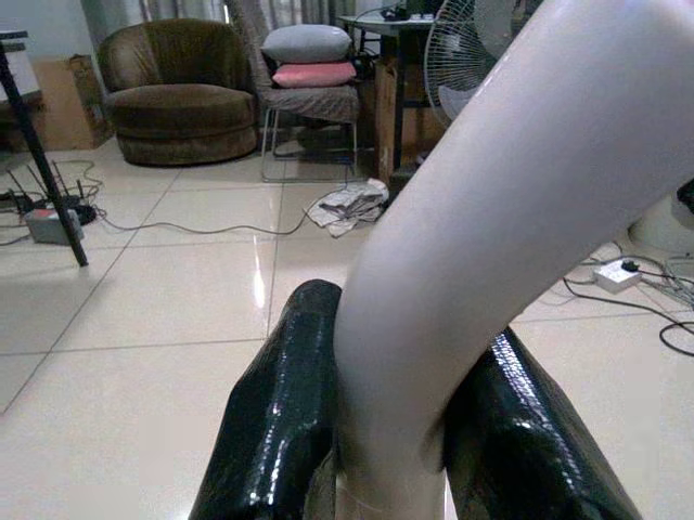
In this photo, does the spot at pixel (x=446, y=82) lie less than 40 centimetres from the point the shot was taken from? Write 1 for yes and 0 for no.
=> 0
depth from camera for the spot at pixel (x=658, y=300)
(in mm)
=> 1137 millimetres.
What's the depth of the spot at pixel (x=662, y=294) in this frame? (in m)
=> 1.163 metres.
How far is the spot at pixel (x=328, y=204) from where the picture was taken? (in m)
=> 1.552 metres.
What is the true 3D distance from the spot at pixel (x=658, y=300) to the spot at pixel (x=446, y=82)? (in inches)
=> 31.1 inches.
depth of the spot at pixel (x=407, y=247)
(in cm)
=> 6.0 centimetres.
